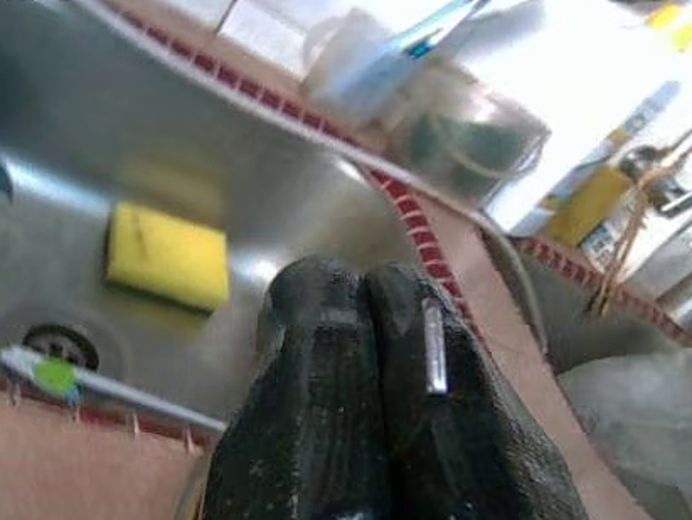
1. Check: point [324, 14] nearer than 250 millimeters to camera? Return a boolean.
false
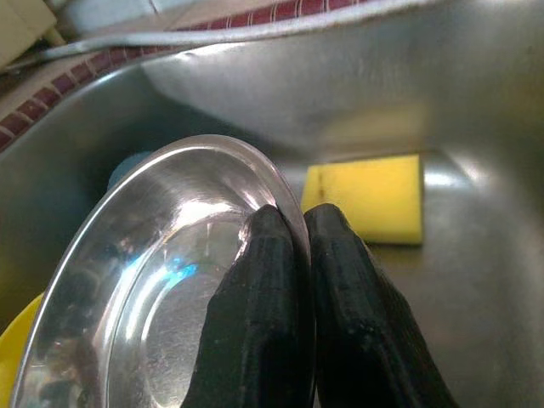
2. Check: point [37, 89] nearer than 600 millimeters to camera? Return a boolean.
true
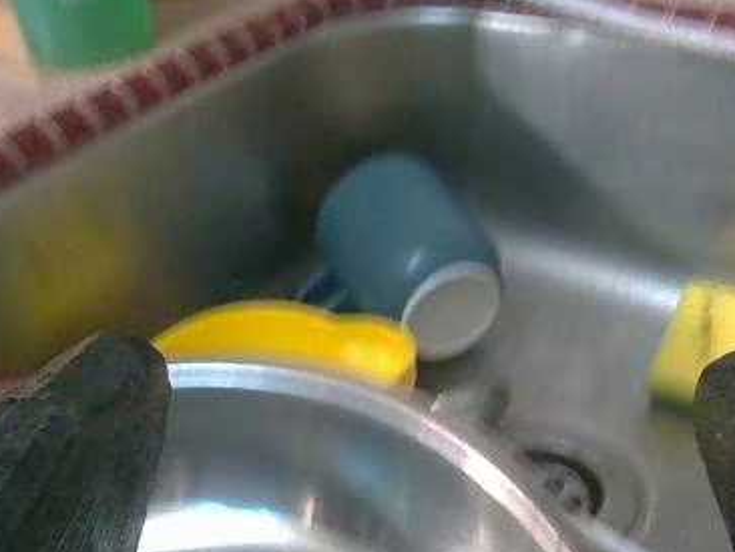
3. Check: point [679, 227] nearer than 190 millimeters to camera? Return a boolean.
false
